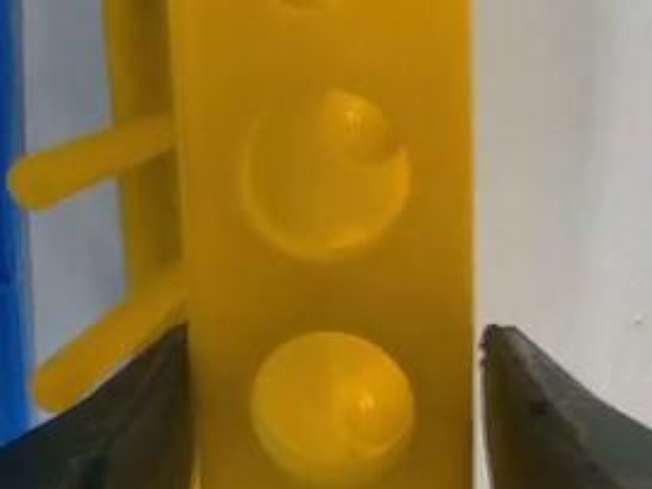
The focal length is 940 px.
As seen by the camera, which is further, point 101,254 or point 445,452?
point 101,254

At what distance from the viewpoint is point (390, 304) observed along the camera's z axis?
0.120m

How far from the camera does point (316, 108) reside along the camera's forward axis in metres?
0.116

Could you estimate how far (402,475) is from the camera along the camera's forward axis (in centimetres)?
12.4

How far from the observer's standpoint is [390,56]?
4.49 inches

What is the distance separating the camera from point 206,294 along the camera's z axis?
121 mm

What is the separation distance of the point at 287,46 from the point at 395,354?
0.042 metres

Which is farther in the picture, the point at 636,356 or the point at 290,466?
the point at 636,356

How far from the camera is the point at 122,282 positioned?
0.220 m

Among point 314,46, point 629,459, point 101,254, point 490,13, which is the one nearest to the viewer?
point 629,459

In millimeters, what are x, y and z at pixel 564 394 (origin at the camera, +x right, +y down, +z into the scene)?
(28, 18, 110)

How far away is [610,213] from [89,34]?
122 millimetres

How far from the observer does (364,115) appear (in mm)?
116

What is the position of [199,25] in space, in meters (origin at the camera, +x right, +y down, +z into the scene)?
(-0.015, -0.027, 0.115)

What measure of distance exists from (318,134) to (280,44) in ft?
0.040

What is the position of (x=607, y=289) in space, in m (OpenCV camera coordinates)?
(0.064, 0.010, 0.208)

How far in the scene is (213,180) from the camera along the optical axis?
118 mm

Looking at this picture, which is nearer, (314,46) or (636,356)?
(314,46)

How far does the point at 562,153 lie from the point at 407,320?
9.7 cm

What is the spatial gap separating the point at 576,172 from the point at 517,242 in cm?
2.0

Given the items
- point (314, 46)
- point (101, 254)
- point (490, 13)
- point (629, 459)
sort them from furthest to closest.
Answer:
point (101, 254), point (490, 13), point (314, 46), point (629, 459)

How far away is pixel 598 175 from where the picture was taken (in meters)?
0.203
